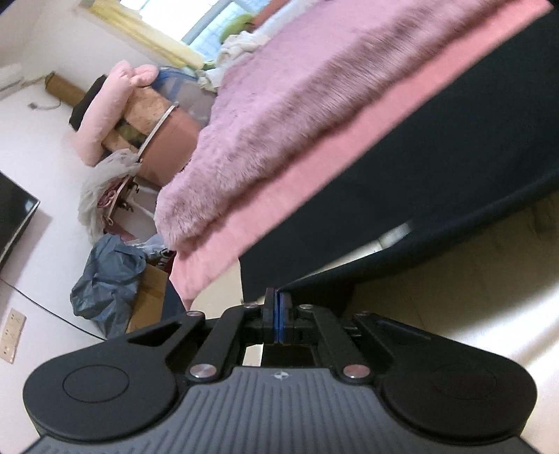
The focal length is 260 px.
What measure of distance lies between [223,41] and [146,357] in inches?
96.56

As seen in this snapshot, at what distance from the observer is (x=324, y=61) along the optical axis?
0.35 metres

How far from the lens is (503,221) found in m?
0.16

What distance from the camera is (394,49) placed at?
0.31 metres

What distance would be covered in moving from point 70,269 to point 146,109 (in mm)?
1104

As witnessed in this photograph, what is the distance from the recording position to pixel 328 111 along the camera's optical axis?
368mm

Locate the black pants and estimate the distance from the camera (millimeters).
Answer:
[412,196], 252 millimeters

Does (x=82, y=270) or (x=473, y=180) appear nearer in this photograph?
(x=473, y=180)

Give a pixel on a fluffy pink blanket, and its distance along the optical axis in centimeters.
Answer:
(314, 87), 36.1 centimeters

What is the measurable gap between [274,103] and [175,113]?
1504mm

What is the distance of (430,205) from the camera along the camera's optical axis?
0.754 feet

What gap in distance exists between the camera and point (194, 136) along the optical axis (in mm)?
1654

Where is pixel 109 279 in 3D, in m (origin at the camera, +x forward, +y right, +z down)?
(0.965, -0.752, 0.206)

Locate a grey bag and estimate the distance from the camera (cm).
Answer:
(108, 276), 97.2 cm

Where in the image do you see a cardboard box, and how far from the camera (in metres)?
(150,297), 1.087 metres

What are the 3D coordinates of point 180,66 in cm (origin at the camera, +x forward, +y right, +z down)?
(170.2, -81.1, -135.6)

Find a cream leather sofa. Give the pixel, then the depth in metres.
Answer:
[472, 279], 0.168 metres

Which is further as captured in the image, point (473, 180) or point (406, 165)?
point (406, 165)

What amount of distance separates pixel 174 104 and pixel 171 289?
1280 mm

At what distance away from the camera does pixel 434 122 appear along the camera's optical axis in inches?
10.45

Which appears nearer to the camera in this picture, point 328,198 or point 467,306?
point 467,306

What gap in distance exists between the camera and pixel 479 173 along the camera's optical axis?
0.626ft
